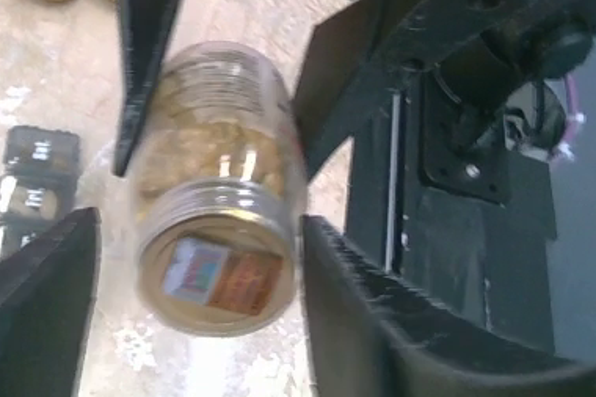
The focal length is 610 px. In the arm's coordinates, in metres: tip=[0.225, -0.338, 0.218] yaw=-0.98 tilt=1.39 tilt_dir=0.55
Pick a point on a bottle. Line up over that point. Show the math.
Bottle: pixel (218, 196)
Where the gripper would land: (197, 231)
Gap right in the picture ≈ 0.002 m
Gap up in the picture ≈ 0.003 m
Picture right, in the arm's axes = (cos(yaw), sin(yaw)) = (cos(-0.98), sin(-0.98)) = (0.557, -0.830)
Picture up, in the arm's axes = (-sin(yaw), cos(yaw)) = (0.830, 0.557)
Move = gap right × picture right + gap up × picture up = 0.002 × (0.557, -0.830) + 0.003 × (0.830, 0.557) = (0.004, 0.000) m
New position = tip + move = (0.225, -0.338) + (0.004, 0.000) = (0.229, -0.338) m
Length of the move = √(0.004² + 0.000²) = 0.004 m
Lined up before moving (within 0.02 m)? 0.004 < 0.02, so yes
